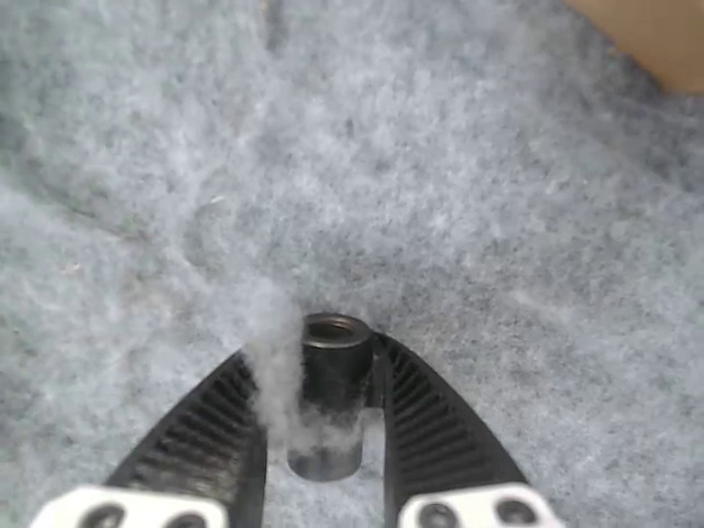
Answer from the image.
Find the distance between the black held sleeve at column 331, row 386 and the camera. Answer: 108 mm
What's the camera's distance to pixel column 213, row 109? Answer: 108 mm
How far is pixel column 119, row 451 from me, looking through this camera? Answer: 130 mm
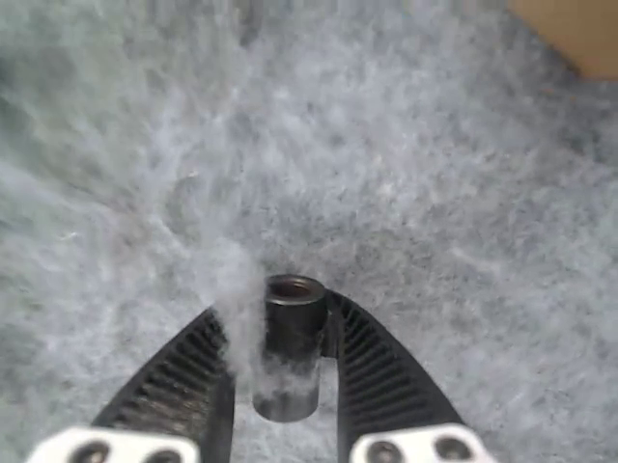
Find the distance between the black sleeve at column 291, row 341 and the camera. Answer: 107 mm
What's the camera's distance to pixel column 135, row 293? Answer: 123 mm
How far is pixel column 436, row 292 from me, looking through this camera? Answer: 126 mm
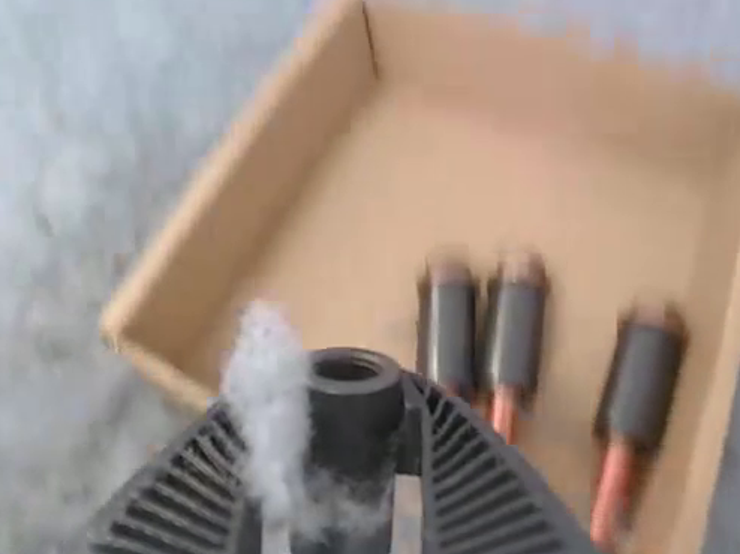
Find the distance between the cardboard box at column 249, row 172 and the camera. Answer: 212 mm
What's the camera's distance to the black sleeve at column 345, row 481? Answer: 111 mm
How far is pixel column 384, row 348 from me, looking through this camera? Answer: 213 mm
